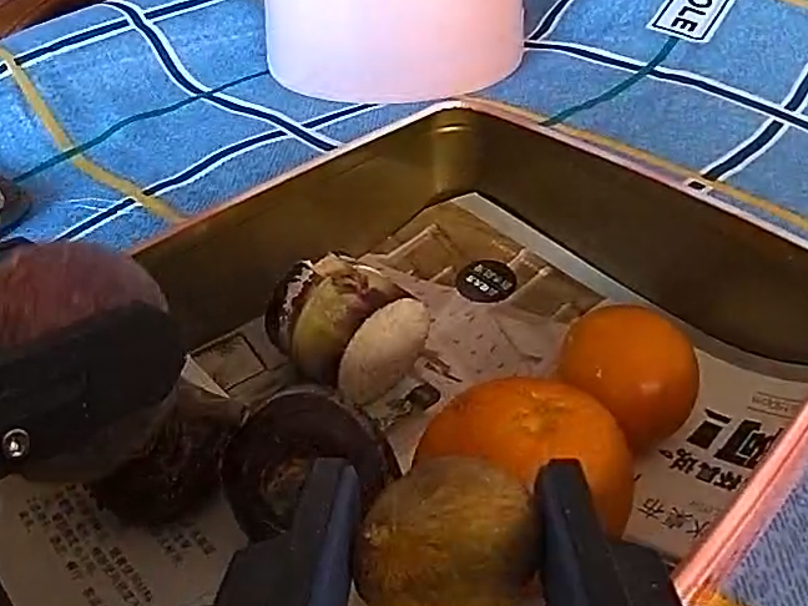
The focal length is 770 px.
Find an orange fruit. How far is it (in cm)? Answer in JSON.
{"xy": [524, 424], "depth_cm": 14.9}
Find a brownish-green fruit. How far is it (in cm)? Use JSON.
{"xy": [447, 554], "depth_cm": 10.3}
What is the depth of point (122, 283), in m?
0.130
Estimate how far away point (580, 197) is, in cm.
23.2
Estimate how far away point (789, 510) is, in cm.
17.1
